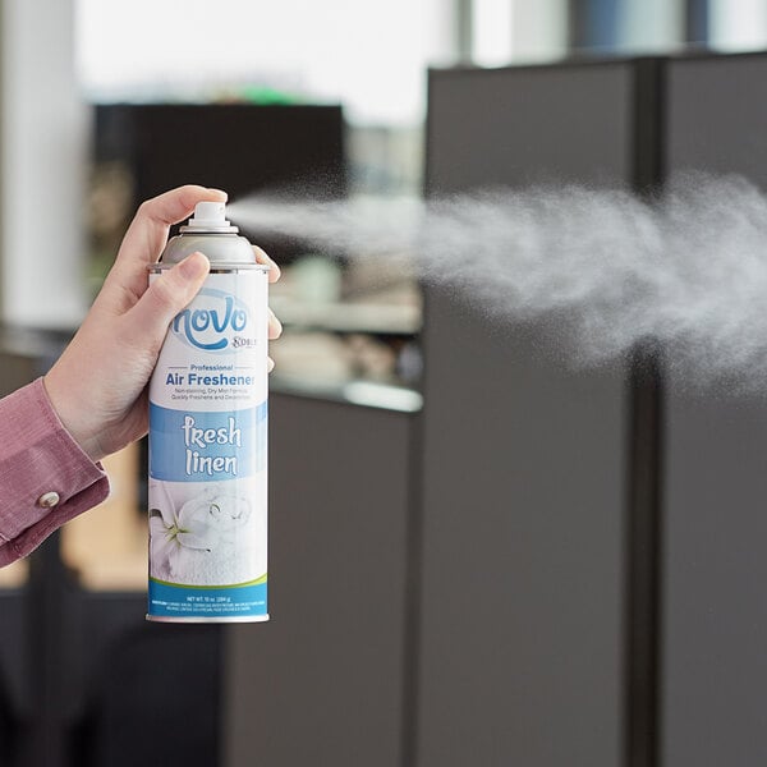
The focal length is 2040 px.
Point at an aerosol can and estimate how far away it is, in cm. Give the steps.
Location: (212, 436)
Opposite edges: (205, 620), (216, 202)
Apparent size = sqrt((216 - 205)^2 + (620 - 202)^2) = 418 px
Real size: about 23.3 cm
Distance from the camera = focal length * real size / apparent size = 2040 * 23.3 / 418 = 113.7 cm
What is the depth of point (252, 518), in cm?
114.6
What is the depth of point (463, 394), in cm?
142.4
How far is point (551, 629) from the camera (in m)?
1.404
